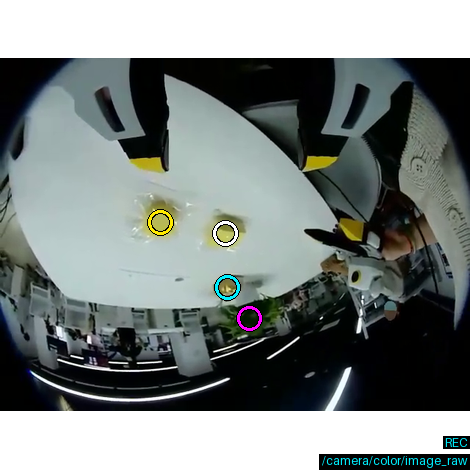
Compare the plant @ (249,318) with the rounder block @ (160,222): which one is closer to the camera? The rounder block
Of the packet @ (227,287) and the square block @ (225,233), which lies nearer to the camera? The square block
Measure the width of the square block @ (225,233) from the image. 9.8 centimeters
